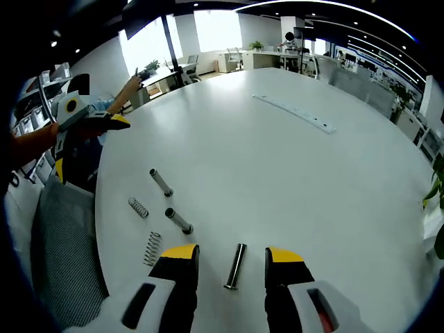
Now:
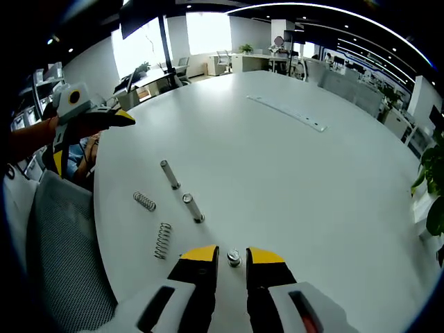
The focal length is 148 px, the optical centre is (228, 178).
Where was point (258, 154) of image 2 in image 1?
[257, 160]
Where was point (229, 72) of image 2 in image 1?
[241, 69]
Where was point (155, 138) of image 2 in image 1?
[155, 140]
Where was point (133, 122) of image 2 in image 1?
[128, 125]
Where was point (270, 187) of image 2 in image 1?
[267, 199]
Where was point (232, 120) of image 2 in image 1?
[234, 121]
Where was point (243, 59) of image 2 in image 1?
[253, 56]
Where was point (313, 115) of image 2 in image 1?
[322, 115]
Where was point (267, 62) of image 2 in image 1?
[278, 59]
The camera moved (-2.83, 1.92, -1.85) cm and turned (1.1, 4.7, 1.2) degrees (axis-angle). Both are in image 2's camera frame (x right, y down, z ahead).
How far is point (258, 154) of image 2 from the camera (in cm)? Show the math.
In image 1: (257, 160)
Lens distortion: small
Corrected for the turn = (257, 160) rotated by (-1.1, -4.7, -1.2) degrees = (244, 163)
Disparity in x = 244 − 258 = -14 px
Pixels from centre = 244 − 228 = 16 px
Depth = (focal length × move right − pixels from centre × move ahead) ÷ disparity = (148 × (-2.83) − 16 × (-1.85)) ÷ (-14) = (-418.84 − (-29.6)) ÷ (-14) = -389.24 ÷ (-14) = 27.8 cm
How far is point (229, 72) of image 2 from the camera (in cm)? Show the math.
In image 1: (241, 69)
Lens distortion: too large to triangulate
Estimated depth ≈ 350.1 cm
